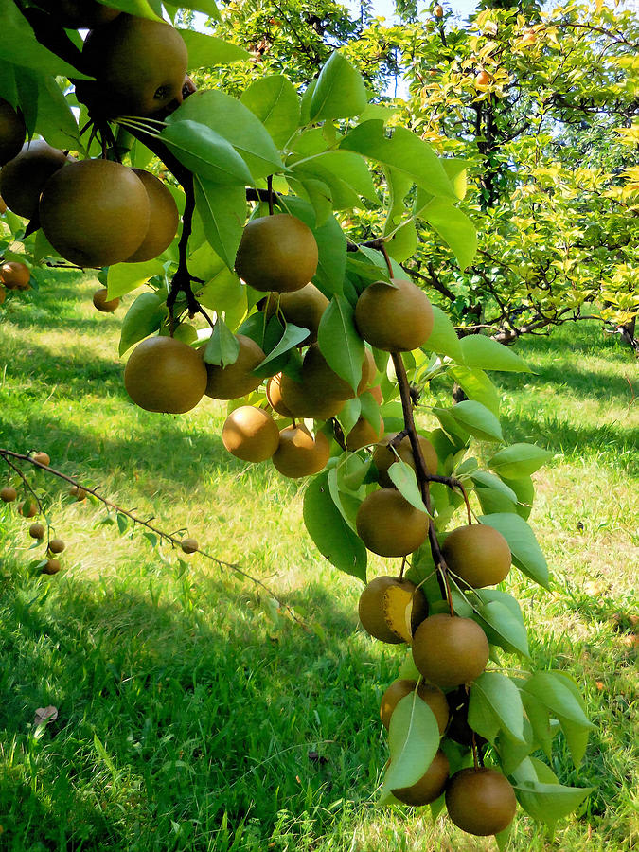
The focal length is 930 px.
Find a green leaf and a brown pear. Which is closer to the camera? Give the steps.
Green leaf: at (400, 154), depth ≈ 75.0 cm
Brown pear: at (95, 212), depth ≈ 62.3 cm
Comparison: 62.3 < 75.0
Answer: brown pear
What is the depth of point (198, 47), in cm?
72.9
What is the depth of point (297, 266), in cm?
70.5
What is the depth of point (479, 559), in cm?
81.0
